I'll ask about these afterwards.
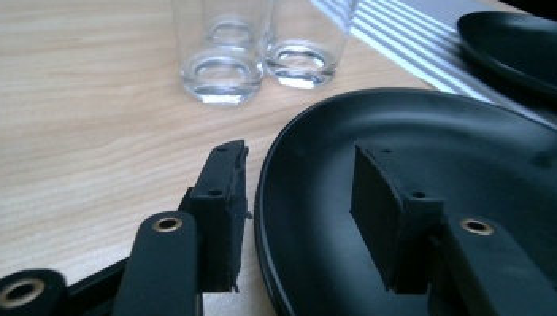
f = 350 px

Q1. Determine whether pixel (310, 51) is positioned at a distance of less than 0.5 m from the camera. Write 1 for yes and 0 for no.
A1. 1

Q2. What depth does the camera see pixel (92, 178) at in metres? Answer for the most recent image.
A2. It's about 0.189 m away.

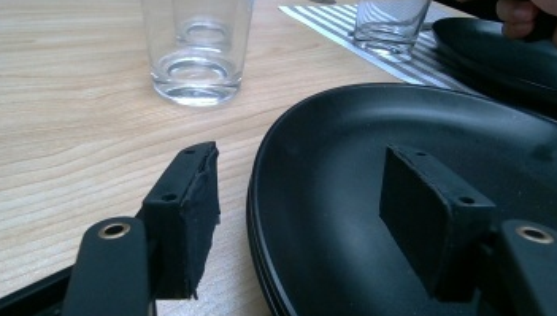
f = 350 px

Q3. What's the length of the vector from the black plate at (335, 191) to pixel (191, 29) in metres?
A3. My estimate is 0.123 m.

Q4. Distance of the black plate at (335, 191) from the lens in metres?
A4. Looks like 0.167 m.

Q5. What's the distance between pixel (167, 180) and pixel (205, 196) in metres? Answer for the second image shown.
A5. roughly 0.011 m

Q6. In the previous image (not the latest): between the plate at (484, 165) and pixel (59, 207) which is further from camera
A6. It's the plate at (484, 165).

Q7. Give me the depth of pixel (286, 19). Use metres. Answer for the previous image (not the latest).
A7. Approximately 0.250 m.

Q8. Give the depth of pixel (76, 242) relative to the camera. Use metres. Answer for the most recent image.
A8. Approximately 0.139 m.

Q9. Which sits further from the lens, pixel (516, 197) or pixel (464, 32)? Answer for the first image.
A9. I think pixel (464, 32).

